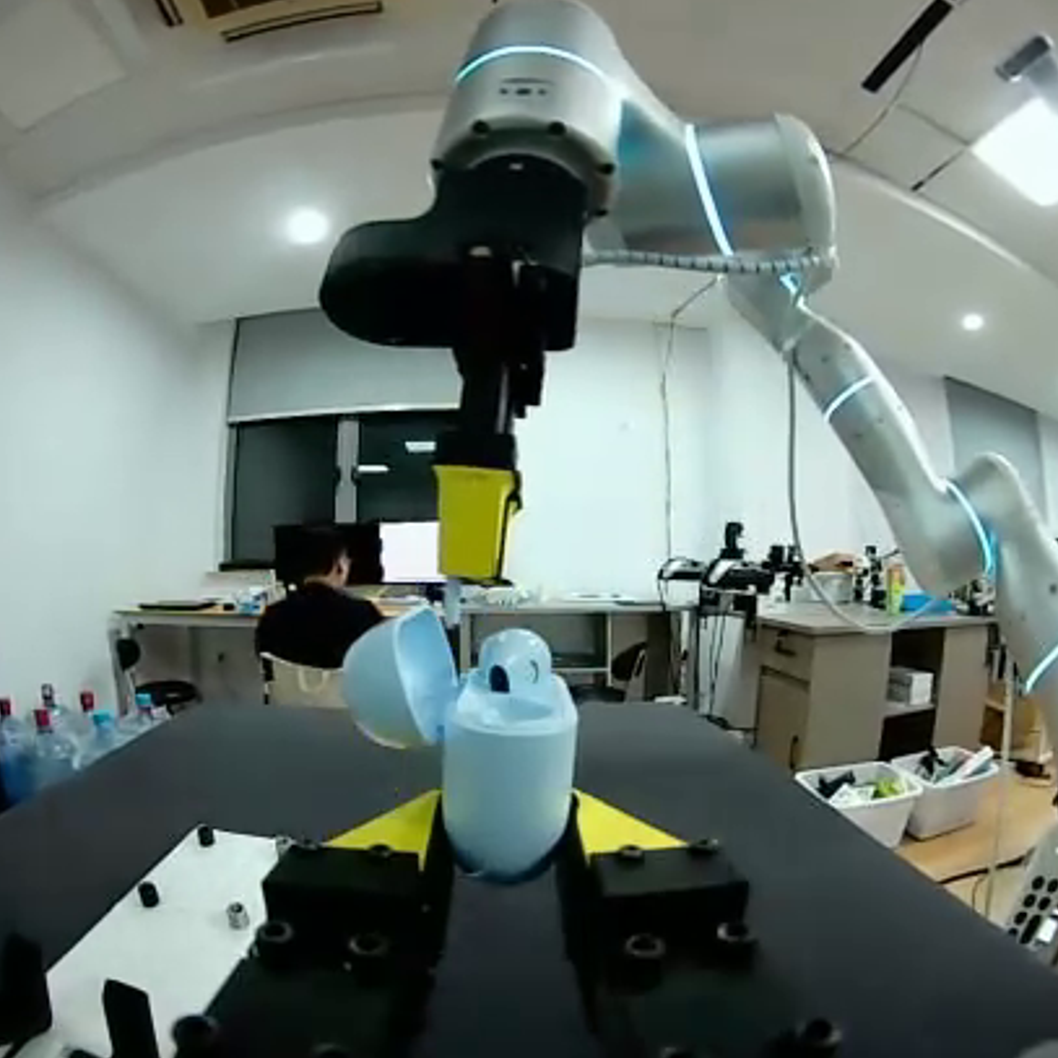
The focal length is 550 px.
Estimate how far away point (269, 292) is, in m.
2.57
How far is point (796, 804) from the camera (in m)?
0.37
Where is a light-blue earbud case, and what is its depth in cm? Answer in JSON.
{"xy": [510, 765], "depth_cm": 9.4}
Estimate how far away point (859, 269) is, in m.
2.00
